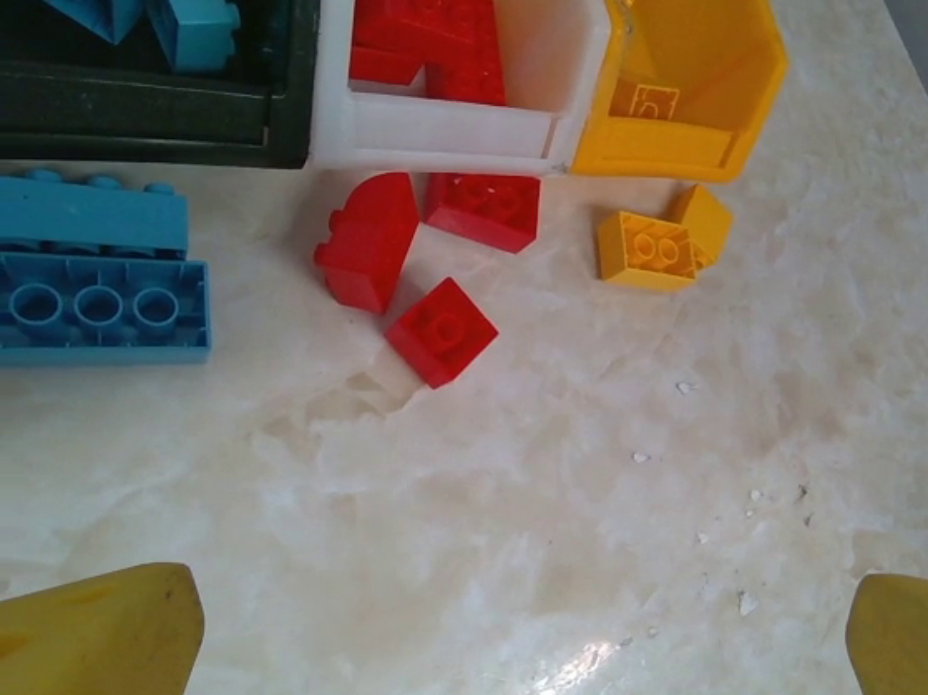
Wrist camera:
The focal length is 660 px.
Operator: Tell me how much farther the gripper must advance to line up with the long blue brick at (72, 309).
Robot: The long blue brick at (72, 309) lies ahead of the gripper tips, along the gripper axis, by 12.0 centimetres.
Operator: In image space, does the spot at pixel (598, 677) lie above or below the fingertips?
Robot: The spot at pixel (598, 677) appears below the fingertips in the photo.
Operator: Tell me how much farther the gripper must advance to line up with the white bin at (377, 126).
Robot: The white bin at (377, 126) lies ahead of the gripper tips, along the gripper axis, by 19.3 centimetres.
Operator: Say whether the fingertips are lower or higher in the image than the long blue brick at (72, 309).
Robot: The fingertips are lower in the image.
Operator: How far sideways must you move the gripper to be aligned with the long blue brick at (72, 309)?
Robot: To be in line with the long blue brick at (72, 309), the fingertips should slide 14.2 centimetres left.
